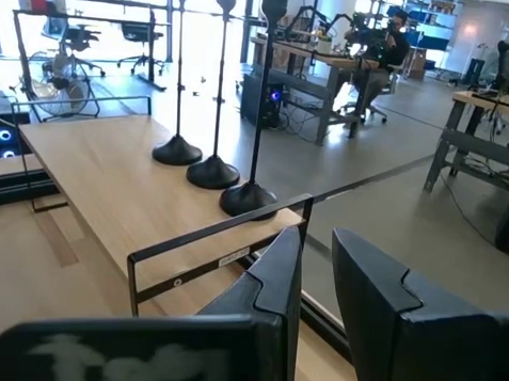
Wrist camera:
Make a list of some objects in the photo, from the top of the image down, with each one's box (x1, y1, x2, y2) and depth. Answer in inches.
black metal frame: [13, 4, 170, 98], 129.1 in
black office chair: [42, 17, 106, 77], 138.5 in
black office chair: [117, 23, 164, 75], 165.2 in
wooden desk: [251, 36, 379, 69], 123.5 in
black computer tower: [240, 74, 284, 128], 143.1 in
wooden desk: [19, 116, 302, 315], 16.4 in

